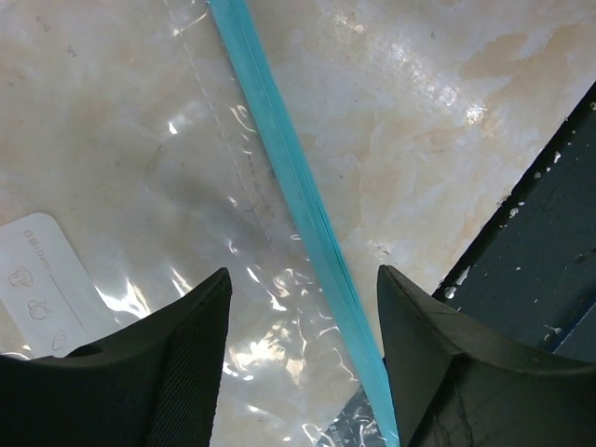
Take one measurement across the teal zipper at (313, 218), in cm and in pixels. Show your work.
Real size: about 1.4 cm
Opposite edges: (296, 225), (327, 214)
Apparent size = sqrt((327 - 296)^2 + (225 - 214)^2) = 33 px
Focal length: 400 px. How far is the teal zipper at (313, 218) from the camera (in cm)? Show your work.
Distance from the camera = focal length * real size / apparent size = 400 * 1.4 / 33 = 17.0 cm
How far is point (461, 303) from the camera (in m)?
0.190
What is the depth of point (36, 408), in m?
0.046
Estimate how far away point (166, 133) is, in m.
0.162
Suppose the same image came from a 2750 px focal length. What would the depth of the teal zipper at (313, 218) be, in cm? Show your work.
Distance from the camera = focal length * real size / apparent size = 2750 * 1.4 / 33 = 116.7 cm
